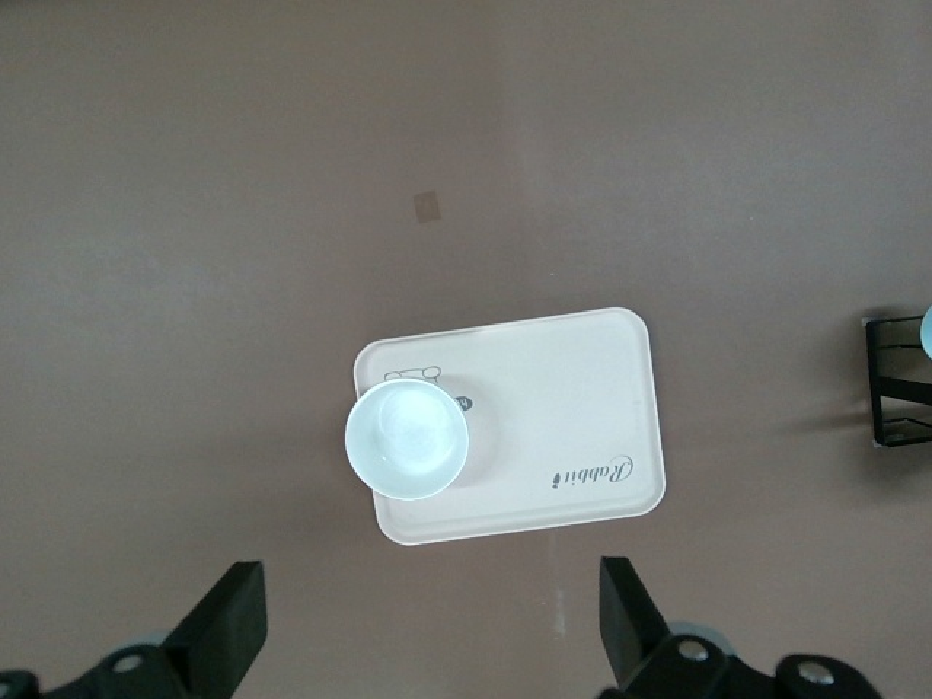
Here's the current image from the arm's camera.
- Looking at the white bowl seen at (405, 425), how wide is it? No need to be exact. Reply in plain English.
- For the white bowl seen at (405, 425), the width is 12 cm.
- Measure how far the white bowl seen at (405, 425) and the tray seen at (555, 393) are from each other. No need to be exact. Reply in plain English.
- Between the white bowl seen at (405, 425) and the tray seen at (555, 393), the distance is 16 cm.
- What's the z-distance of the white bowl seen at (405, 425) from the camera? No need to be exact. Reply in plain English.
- Looking through the camera, the white bowl seen at (405, 425) is about 58 cm away.
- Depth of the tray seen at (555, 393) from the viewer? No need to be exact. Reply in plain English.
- The tray seen at (555, 393) lies at roughly 58 cm from the camera.
